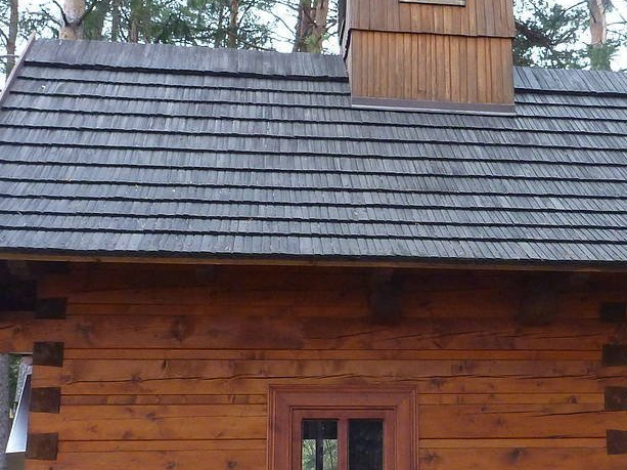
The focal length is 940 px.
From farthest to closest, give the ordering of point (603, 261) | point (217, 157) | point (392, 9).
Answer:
point (392, 9)
point (217, 157)
point (603, 261)

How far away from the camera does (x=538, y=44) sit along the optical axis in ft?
49.6

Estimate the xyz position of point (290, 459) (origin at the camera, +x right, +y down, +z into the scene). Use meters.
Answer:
(-0.13, 1.35, 5.71)

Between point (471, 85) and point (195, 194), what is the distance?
272cm

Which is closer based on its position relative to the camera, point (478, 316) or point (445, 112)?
point (478, 316)

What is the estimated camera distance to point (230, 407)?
5.77m

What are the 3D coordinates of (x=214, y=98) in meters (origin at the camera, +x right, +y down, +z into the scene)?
(-0.72, -1.01, 7.16)

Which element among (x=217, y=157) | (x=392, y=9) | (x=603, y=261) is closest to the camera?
(x=603, y=261)

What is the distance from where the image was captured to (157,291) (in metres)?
5.89

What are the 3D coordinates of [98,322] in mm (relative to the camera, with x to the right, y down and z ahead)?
(-1270, 523, 5865)

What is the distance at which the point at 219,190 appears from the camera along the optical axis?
6.05m

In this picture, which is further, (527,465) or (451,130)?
(451,130)

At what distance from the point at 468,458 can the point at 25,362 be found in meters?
6.97

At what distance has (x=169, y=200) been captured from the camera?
19.4ft

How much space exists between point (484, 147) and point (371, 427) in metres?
2.27

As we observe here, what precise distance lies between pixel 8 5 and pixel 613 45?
9.95 m

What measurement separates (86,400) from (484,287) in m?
2.50

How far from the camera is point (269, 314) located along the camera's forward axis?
5.89m

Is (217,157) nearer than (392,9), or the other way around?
(217,157)

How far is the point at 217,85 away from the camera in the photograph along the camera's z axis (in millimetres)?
7321

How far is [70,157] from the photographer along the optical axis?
6365 millimetres

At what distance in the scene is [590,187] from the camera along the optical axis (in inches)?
250

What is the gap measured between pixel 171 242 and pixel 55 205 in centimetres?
87
